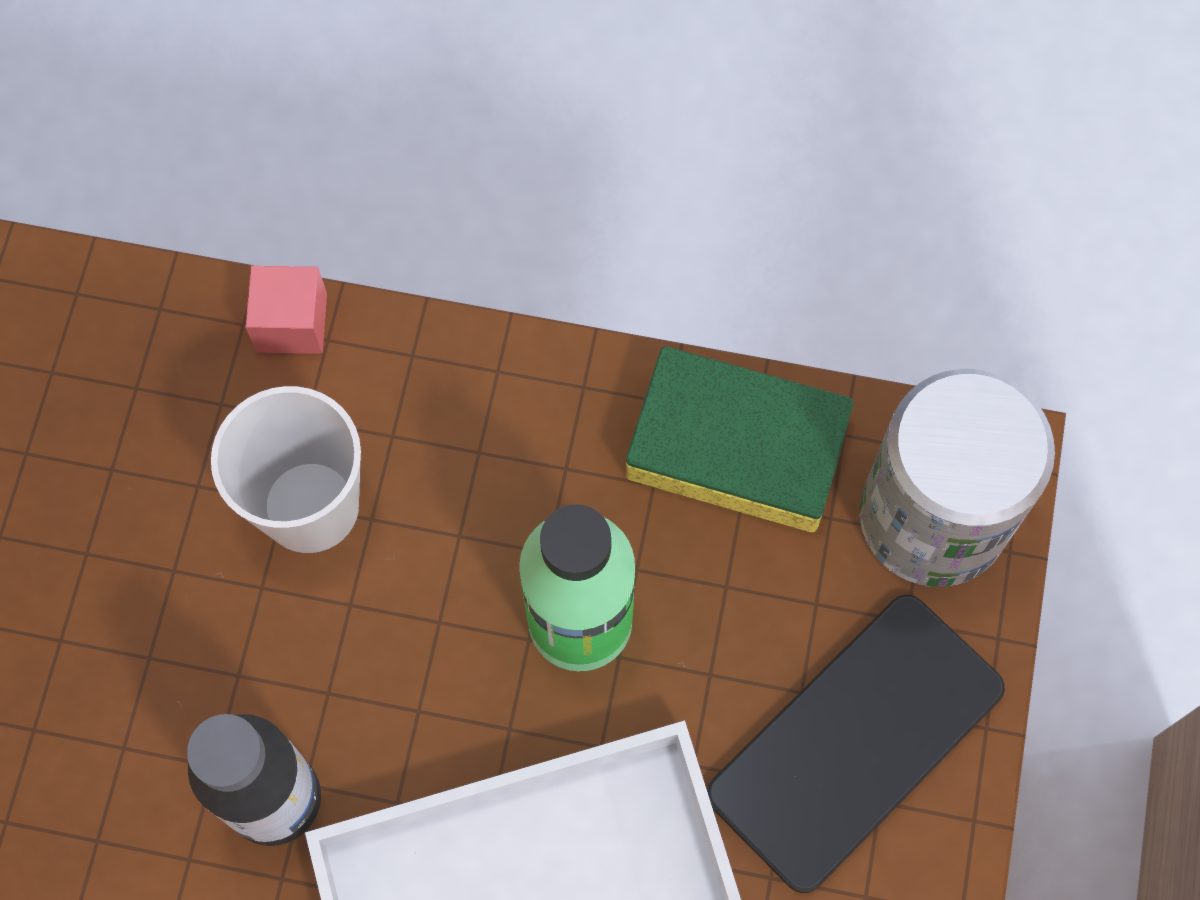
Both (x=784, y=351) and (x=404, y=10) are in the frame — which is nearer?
(x=784, y=351)

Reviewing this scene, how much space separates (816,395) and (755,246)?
0.837 meters

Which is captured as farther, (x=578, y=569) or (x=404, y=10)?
(x=404, y=10)

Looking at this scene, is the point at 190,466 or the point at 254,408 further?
the point at 190,466

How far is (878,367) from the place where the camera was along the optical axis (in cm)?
171.6

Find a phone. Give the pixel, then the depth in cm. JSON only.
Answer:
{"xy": [855, 743], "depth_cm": 89.9}

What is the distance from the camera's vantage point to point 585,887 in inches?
34.76

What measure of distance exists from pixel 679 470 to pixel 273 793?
0.824 ft

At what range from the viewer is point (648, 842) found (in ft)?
2.919

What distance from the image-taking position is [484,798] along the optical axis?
0.893m

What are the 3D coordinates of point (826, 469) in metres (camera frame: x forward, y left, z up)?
(0.923, -0.110, -0.009)

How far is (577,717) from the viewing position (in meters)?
0.912

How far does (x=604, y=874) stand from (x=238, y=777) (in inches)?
7.63

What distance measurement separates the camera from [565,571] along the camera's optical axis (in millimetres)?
793

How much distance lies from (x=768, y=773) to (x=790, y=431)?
0.166m

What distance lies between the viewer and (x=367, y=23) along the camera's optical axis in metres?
1.837

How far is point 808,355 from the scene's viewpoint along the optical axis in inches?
67.74

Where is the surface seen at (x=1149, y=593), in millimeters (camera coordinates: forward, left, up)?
(1646, -476, -124)

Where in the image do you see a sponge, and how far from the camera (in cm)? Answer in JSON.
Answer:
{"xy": [738, 438], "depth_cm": 92.9}
